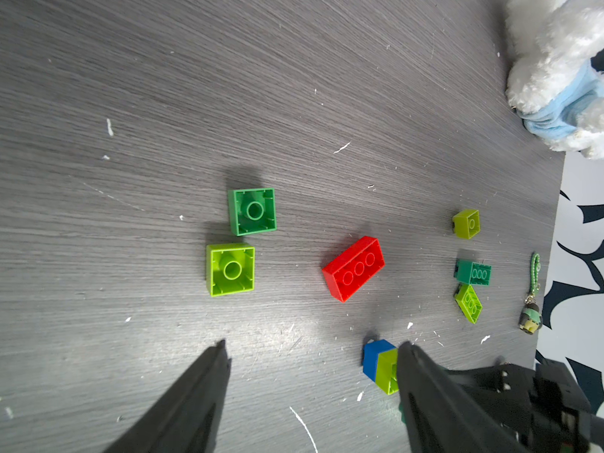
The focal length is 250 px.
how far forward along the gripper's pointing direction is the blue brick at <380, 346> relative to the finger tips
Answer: About 13.4 centimetres.
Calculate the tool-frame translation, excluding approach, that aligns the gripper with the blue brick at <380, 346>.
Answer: Right: 8.4 centimetres, then down: 16.5 centimetres.
